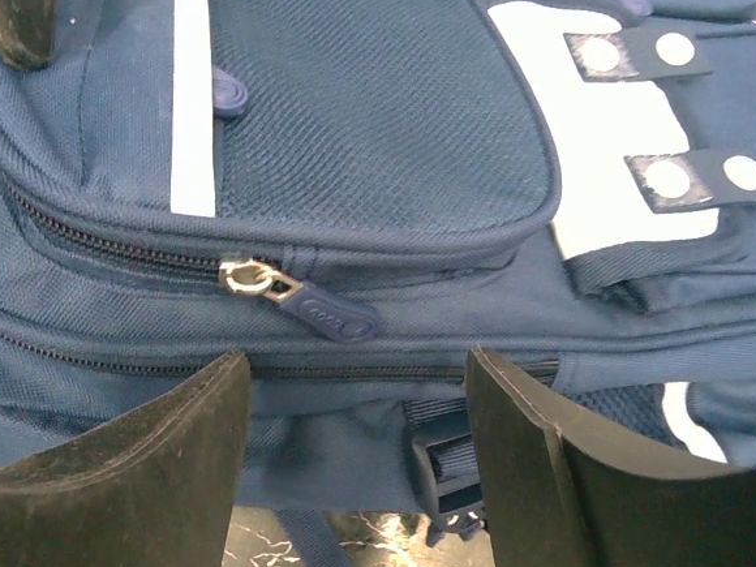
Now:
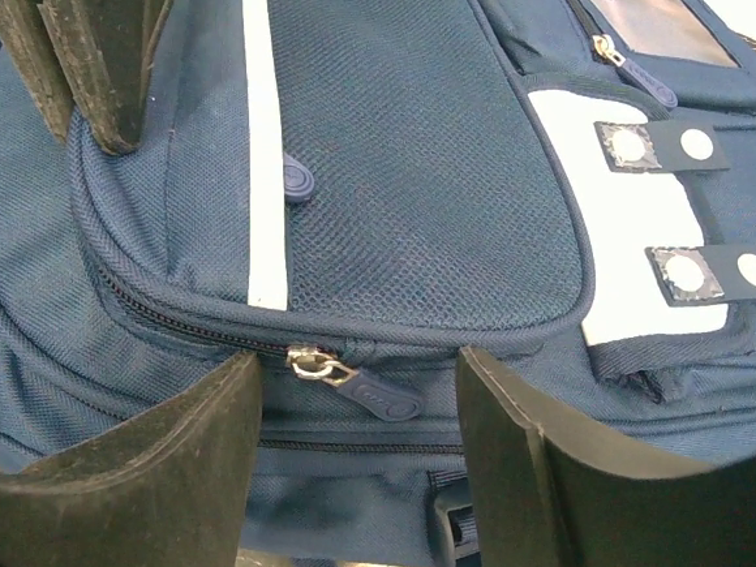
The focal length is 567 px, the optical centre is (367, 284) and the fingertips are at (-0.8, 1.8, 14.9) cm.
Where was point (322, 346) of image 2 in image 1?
[258, 255]
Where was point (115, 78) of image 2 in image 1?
out of view
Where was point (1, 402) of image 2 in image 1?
out of view
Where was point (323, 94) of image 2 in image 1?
[261, 12]
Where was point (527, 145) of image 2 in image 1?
[484, 53]
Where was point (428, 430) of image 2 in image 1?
[389, 351]
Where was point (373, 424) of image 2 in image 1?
[325, 345]
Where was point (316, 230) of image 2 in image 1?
[250, 141]
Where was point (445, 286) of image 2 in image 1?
[392, 190]
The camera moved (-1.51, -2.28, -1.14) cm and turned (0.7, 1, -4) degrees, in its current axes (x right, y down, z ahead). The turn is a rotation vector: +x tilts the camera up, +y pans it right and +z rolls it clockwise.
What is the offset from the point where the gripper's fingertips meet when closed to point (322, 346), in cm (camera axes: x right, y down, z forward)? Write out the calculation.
Match in image 1: (258, 255)
Lens distortion: small
Without the rotation = (258, 255) rotated by (-0.7, -1, 4) degrees = (250, 254)
Shift in y = 254 - 346 = -92 px
Pixels from centre = 254 - 284 = -30 px
Depth = (focal length * move down - pixels from centre * move ahead) / shift = (567 * (-2.28) - (-30) * (-1.14)) / (-92) = (-1292.76 - 34.2) / (-92) = -1326.96 / (-92) = 14.4 cm
Right of the camera = (x - centre x) * depth / focal length = (322 - 367) * 14.4 / 567 = -1.1 cm
Down from the camera = (y - centre y) * depth / focal length = (346 - 284) * 14.4 / 567 = 1.6 cm
Offset = (right, down, depth) - fingertips = (-1.1, 1.6, 14.4) - (-0.8, 1.8, 14.9) = (-0.3, -0.2, -0.5) cm
Between the fingers? yes
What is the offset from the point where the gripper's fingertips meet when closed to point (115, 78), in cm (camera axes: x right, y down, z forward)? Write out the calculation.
Match in image 1: out of view, so can't triangulate
Estimated depth: about 13.3 cm
Right of the camera = (x - centre x) * depth / focal length = (115 - 367) * 13.3 / 567 = -5.9 cm
Down from the camera = (y - centre y) * depth / focal length = (78 - 284) * 13.3 / 567 = -4.8 cm
Offset = (right, down, depth) - fingertips = (-5.9, -4.8, 13.3) - (-0.8, 1.8, 14.9) = (-5.1, -6.6, -1.6) cm
Between the fingers? no
